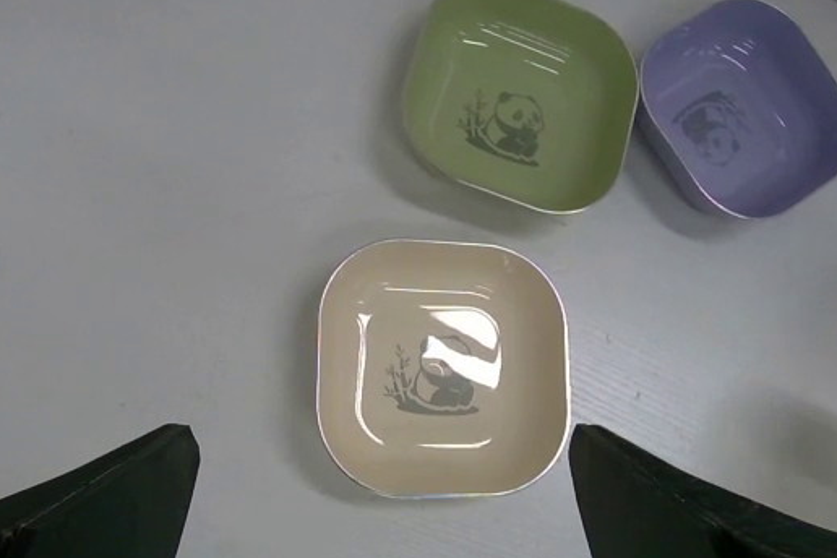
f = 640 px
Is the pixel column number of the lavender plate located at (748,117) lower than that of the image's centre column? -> no
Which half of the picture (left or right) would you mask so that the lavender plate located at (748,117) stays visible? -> left
